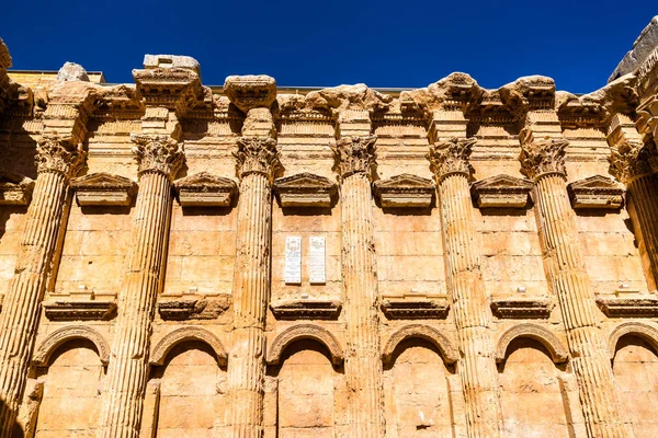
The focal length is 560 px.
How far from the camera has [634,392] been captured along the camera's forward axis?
11734 mm

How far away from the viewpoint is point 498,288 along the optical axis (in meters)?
12.7

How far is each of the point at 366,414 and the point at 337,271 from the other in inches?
128

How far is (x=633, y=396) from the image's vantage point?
460 inches

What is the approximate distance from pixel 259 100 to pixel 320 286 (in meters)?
4.86

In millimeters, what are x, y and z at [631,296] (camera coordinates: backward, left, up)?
(-12414, -6738, -1724)

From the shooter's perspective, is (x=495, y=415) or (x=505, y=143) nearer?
(x=495, y=415)

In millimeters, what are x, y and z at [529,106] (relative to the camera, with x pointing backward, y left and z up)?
(-14031, -5045, 2833)

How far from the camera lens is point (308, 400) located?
1141cm

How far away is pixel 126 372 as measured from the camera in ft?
35.5

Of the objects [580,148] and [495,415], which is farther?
[580,148]

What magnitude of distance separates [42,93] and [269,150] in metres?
6.05

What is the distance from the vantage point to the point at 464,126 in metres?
13.6

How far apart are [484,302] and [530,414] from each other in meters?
2.44

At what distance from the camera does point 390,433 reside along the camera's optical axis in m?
11.2

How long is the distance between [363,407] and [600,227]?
24.1 ft

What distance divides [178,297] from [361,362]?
164 inches

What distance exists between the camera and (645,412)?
11562mm

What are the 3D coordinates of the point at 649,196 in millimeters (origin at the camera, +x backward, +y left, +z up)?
(-13258, -7640, 535)

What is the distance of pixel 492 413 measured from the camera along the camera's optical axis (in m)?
10.8

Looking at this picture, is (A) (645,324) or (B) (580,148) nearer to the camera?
(A) (645,324)
